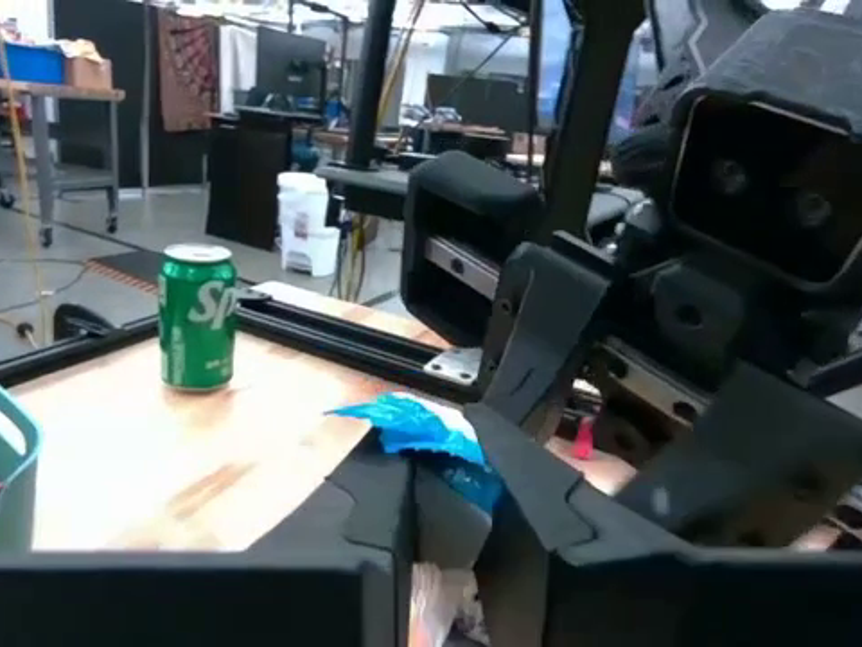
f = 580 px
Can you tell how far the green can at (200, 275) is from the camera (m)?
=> 0.478m.
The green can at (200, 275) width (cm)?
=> Close to 6.1cm.
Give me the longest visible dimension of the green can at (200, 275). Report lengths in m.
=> It's 0.126m long.
